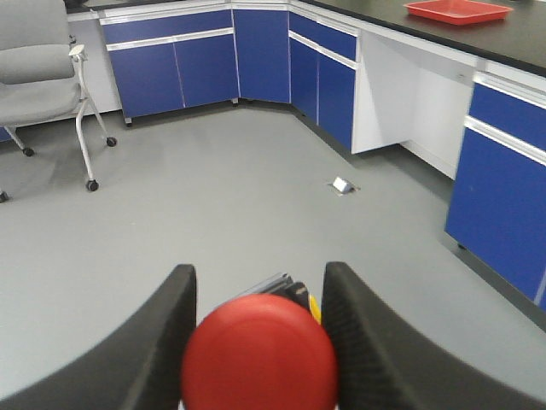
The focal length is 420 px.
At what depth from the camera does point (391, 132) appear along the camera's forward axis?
7.195 ft

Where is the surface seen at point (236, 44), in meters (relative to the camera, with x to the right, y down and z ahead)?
(-0.180, -0.912, 2.739)

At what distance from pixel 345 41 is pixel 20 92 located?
1.656m

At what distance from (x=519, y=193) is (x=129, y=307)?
1281 millimetres

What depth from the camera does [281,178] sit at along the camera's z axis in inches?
83.37

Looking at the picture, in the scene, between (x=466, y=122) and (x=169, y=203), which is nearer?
(x=466, y=122)

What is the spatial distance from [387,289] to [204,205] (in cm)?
90.2

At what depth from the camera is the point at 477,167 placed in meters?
1.358

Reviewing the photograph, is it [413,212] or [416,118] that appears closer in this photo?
[413,212]

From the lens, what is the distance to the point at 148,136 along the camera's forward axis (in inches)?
104.41

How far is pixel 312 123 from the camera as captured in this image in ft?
8.735

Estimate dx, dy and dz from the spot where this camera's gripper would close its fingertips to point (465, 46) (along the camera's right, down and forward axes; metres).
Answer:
(0.599, -0.446, 1.153)

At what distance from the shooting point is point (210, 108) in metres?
2.992

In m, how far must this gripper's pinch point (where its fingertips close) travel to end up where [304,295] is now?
0.075

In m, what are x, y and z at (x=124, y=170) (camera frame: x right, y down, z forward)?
(-0.756, -0.083, 2.288)

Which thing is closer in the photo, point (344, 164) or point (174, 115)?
point (344, 164)

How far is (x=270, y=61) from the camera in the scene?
2.699 m

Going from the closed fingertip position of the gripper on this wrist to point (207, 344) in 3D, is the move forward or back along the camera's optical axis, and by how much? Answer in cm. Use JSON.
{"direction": "back", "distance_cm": 2.6}

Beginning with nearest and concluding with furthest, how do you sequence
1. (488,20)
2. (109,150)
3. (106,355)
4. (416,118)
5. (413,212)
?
1. (106,355)
2. (488,20)
3. (413,212)
4. (416,118)
5. (109,150)

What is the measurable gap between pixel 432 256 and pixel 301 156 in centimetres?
93.3

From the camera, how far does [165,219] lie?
1.879 m

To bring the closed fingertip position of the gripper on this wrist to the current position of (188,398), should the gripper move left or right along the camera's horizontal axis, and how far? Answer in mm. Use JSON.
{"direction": "left", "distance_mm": 17}

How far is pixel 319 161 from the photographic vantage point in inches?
88.37

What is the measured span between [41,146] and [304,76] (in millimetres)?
1659

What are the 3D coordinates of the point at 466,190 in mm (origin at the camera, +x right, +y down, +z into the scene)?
(677, 15, 1429)

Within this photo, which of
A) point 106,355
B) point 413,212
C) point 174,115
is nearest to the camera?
point 106,355

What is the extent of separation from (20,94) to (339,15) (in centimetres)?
162.9
